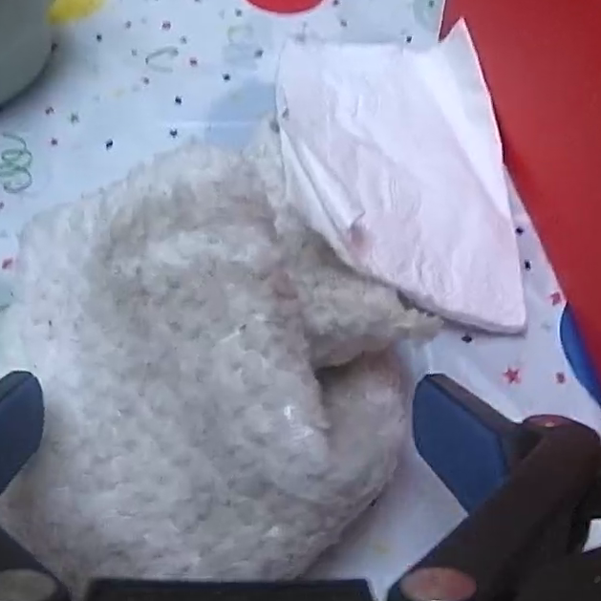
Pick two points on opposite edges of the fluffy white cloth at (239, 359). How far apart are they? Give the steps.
Actual size ≈ 8.5 cm
Endpoints: (27, 369), (389, 352)
Apparent size = √((389 - 27)² + (369 - 352)²) = 362 px
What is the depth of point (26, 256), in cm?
18.8
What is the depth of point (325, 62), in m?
0.257
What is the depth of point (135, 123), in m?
0.252
